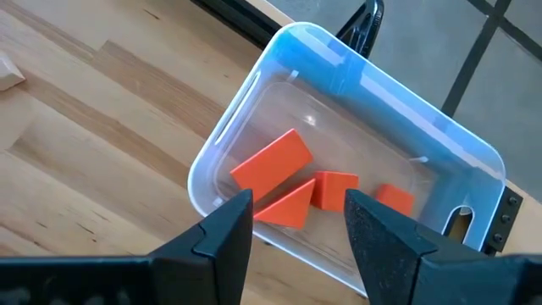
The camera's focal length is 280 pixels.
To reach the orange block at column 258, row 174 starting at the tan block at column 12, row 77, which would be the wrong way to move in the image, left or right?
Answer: left
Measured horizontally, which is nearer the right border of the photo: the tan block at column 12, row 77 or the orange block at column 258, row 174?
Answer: the orange block
